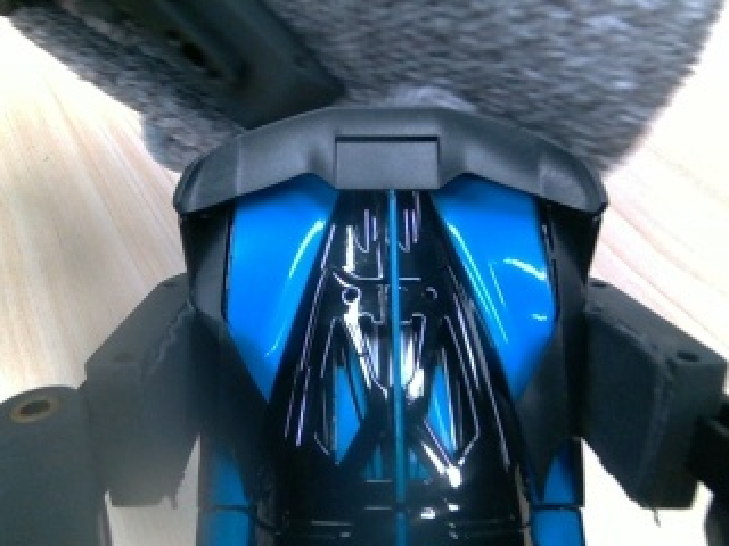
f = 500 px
[request] Depth reading at the spot at <584, 305>?
[reply] roughly 8.0 centimeters
[request] Depth reading at the spot at <288, 462>?
[reply] roughly 7.4 centimeters
[request] Depth reading at the spot at <725, 178>?
[reply] roughly 21.2 centimeters
[request] Depth reading at the cloth at pixel <490, 55>?
[reply] roughly 9.1 centimeters
[request] Depth reading at the spot at <19, 60>?
[reply] roughly 28.4 centimeters
[request] Depth reading at the spot at <160, 210>?
[reply] roughly 22.3 centimeters
[request] So how far is the cloth at pixel <490, 55> from the spot at <288, 462>?
[reply] roughly 7.8 centimeters
[request] depth from camera for the spot at <427, 506>
[reply] roughly 7.3 centimeters
